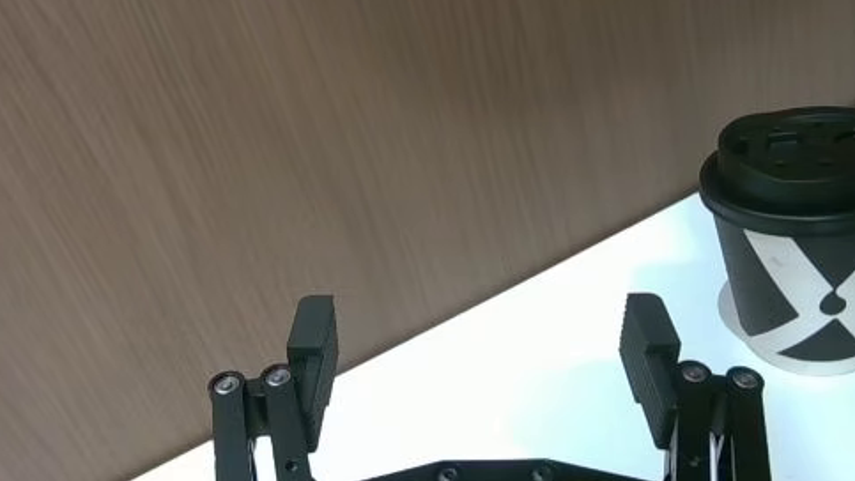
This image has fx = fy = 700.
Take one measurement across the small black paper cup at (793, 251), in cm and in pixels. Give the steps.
Real size ~ 12.2 cm
Edges: (766, 360), (830, 108)
Size in the image = sqrt((830 - 766)**2 + (360 - 108)**2) = 260 px
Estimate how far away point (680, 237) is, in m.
0.458
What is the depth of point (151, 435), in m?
0.385
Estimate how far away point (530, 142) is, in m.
0.433
